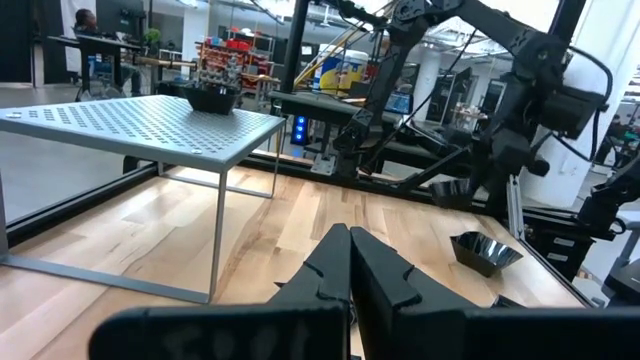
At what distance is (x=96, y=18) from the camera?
3.016 metres

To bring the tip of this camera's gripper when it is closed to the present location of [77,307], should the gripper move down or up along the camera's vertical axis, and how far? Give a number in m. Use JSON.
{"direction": "down", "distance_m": 0.094}

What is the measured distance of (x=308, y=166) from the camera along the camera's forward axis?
67.7 cm

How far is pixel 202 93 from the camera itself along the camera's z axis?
445mm

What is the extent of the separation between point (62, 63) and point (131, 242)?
12.500 ft

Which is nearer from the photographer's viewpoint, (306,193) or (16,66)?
(306,193)

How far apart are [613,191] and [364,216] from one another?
640 mm

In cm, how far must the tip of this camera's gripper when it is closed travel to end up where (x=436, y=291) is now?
4.7

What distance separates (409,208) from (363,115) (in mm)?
218

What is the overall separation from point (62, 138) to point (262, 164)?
15.49 inches

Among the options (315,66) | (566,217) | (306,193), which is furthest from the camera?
(315,66)

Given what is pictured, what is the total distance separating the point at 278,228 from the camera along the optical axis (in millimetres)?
457

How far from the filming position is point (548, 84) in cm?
51.2

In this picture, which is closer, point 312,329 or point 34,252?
point 312,329

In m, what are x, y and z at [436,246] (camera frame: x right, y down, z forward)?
(0.171, 0.096, 0.486)

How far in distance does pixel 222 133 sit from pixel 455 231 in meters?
0.410

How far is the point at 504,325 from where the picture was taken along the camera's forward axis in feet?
0.119

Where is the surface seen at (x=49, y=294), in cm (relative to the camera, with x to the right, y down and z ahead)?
(-25.2, 10.3, 29.6)

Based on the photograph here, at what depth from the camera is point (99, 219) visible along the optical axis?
41.0cm

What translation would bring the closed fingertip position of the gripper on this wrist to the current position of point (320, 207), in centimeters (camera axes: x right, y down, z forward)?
(-1.4, 2.2, 42.8)

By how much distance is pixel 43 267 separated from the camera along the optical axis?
0.321 metres

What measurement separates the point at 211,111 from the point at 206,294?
9.96 inches

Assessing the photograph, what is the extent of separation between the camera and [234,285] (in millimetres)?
341

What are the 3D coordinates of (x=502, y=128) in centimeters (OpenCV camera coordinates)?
(32.2, -9.7, 57.8)

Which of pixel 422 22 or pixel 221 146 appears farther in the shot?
pixel 422 22

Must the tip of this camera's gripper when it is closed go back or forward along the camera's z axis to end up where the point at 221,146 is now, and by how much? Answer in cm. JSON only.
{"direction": "forward", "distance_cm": 19.4}

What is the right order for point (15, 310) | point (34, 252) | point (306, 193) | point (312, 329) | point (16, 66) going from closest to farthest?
1. point (312, 329)
2. point (15, 310)
3. point (34, 252)
4. point (306, 193)
5. point (16, 66)
